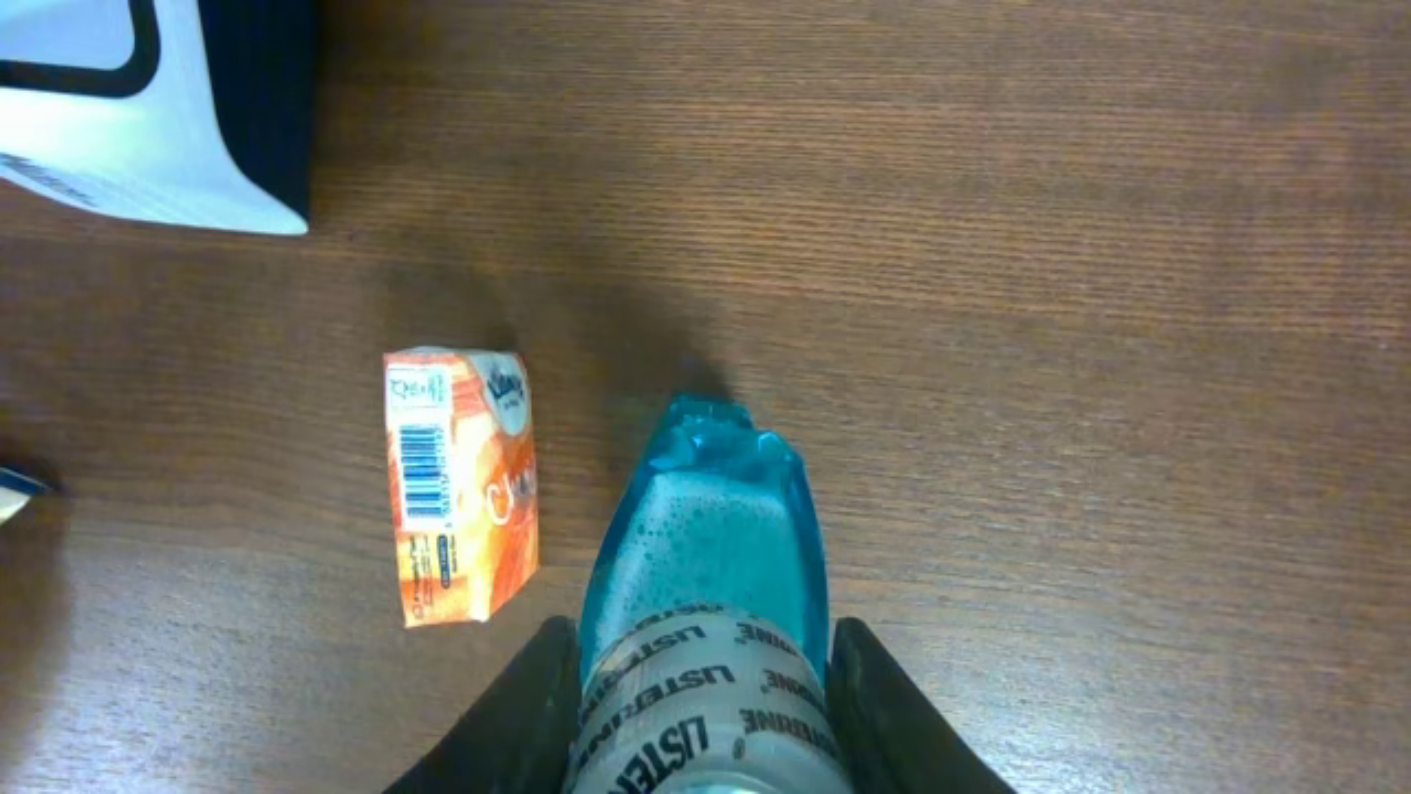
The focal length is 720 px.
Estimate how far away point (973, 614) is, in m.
0.23
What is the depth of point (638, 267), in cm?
23.6
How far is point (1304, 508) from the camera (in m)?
0.22
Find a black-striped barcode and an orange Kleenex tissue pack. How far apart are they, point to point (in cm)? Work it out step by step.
Black-striped barcode: at (419, 437), depth ≈ 19.1 cm
Orange Kleenex tissue pack: at (464, 481), depth ≈ 19.2 cm
Difference across the image ≈ 1.7 cm
Depth difference = 19.2 − 19.1 = 0.1 cm
Distance = √(difference across the image² + depth difference²) = √(1.7² + 0.1²) = 1.7 cm
